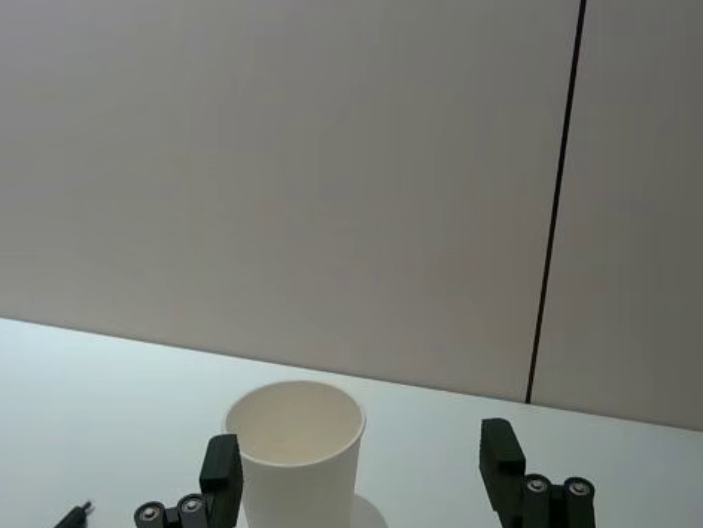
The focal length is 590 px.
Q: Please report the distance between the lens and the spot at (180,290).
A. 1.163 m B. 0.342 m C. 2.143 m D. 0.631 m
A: D
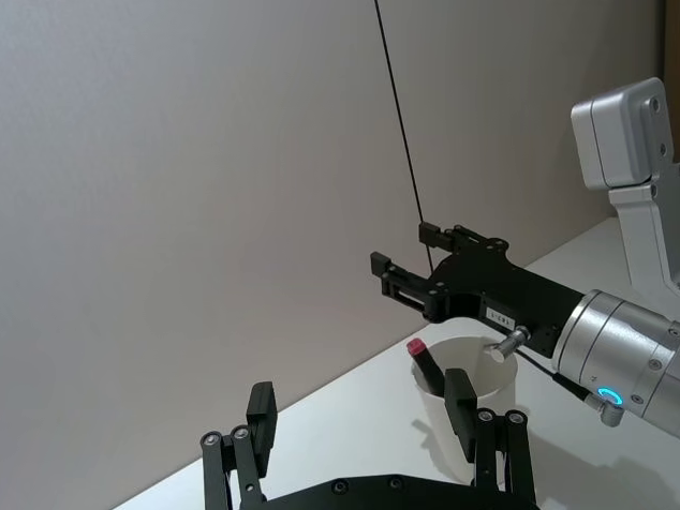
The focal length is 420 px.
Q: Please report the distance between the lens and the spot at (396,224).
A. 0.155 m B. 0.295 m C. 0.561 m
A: C
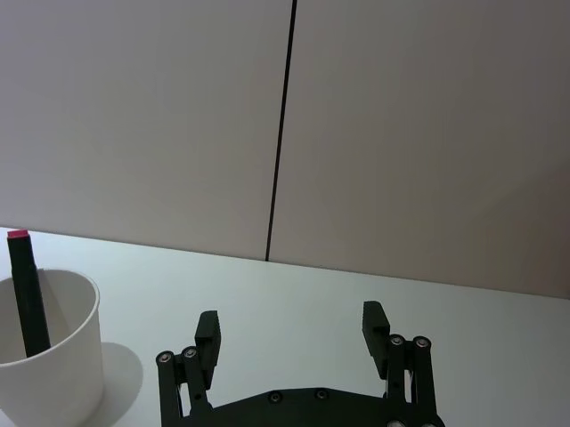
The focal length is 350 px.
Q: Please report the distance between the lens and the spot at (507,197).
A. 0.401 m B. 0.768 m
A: A
